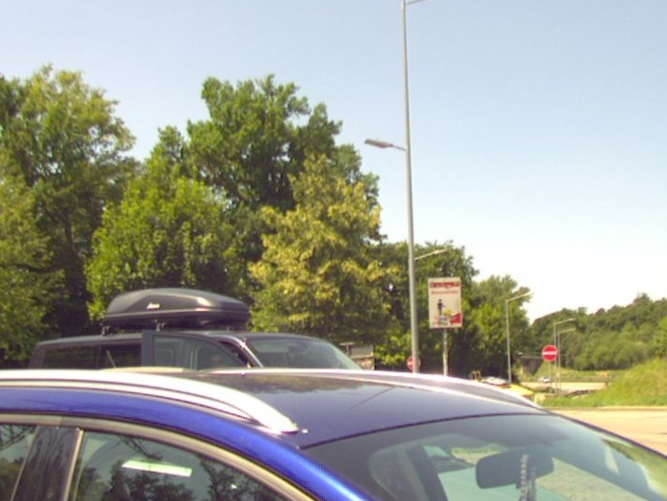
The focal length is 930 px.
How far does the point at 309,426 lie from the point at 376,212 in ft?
72.5

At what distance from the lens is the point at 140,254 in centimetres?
3433

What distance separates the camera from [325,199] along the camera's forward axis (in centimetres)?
2521

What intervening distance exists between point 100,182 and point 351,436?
177 feet

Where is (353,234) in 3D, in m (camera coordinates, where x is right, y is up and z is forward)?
(0.52, 0.40, 25.85)

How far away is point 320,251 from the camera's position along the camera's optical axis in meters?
25.6

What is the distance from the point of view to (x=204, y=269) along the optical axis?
115 feet

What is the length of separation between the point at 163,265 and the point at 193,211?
3.25 metres

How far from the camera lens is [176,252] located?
3923 centimetres

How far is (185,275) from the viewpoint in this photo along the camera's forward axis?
1362 inches

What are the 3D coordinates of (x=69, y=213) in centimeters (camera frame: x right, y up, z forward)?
(-1435, 190, 4998)

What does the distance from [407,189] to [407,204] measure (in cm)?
41

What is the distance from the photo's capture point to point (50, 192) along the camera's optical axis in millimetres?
43703

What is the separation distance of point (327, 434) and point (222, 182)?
2819 inches

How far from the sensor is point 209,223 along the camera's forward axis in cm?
3653

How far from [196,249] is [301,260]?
12.0 m

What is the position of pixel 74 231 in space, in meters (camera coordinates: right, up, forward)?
(-12.76, 0.89, 45.29)

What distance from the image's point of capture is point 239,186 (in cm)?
7149
